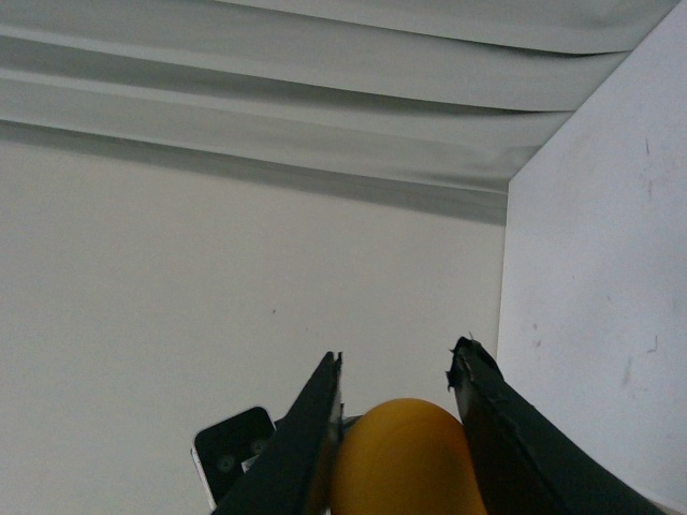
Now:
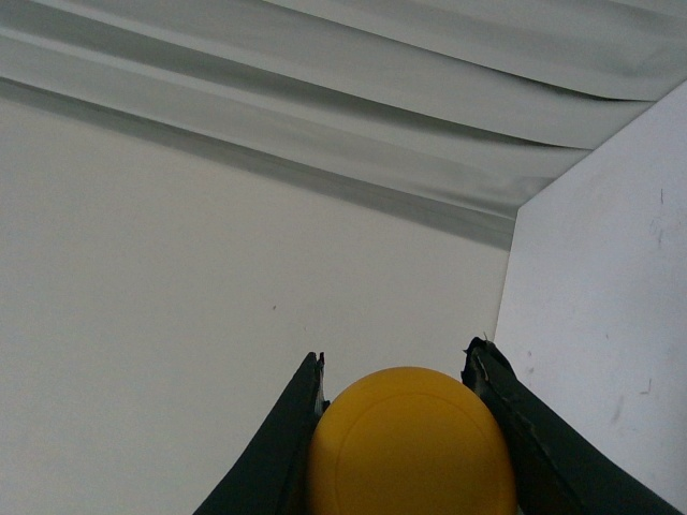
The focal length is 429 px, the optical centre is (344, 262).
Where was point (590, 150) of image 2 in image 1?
[573, 111]
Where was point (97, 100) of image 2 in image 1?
[74, 125]
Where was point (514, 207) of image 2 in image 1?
[505, 181]
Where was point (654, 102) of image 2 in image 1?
[629, 51]
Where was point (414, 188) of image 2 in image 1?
[401, 174]
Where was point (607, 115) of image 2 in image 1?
[583, 72]
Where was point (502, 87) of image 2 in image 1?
[471, 57]
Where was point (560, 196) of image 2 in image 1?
[549, 163]
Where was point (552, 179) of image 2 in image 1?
[538, 147]
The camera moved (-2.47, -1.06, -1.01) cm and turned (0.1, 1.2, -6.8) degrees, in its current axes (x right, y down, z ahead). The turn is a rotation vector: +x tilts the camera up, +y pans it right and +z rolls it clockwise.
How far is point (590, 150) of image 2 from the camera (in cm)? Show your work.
Same point in image 1: (573, 111)
Lens distortion: small
Without the rotation = (573, 111) rotated by (-0.1, -1.2, 6.8) degrees = (577, 141)
Shift in x = 577 - 590 = -13 px
Pixels from centre = 577 - 344 = 233 px
Depth = (focal length × move right - pixels from centre × move ahead) / shift = (429 × (-2.47) - 233 × (-1.01)) / (-13) = (-1059.63 - (-235.33)) / (-13) = -824.3 / (-13) = 63.4 cm
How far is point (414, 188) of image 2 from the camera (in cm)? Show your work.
Same point in image 1: (401, 174)
Lens distortion: small
Without the rotation = (401, 174) rotated by (-0.1, -1.2, 6.8) degrees = (402, 182)
Shift in x = 402 - 414 = -12 px
Pixels from centre = 402 - 344 = 58 px
Depth = (focal length × move right - pixels from centre × move ahead) / shift = (429 × (-2.47) - 58 × (-1.01)) / (-12) = (-1059.63 - (-58.58)) / (-12) = -1001.05 / (-12) = 83.4 cm
